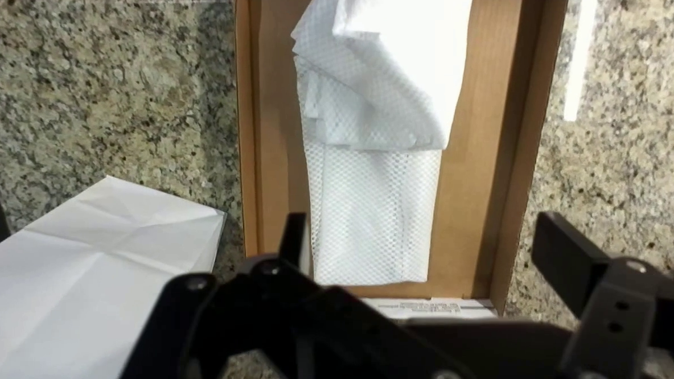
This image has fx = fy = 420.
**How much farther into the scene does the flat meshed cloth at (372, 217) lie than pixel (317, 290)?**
The gap is 38.0 cm.

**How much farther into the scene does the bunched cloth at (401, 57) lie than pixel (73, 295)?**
The gap is 6.7 cm.

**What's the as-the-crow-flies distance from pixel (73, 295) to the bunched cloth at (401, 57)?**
Roughly 32.6 cm.

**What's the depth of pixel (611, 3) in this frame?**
About 44.4 cm from the camera.

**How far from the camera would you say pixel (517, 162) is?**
Around 48.9 cm.

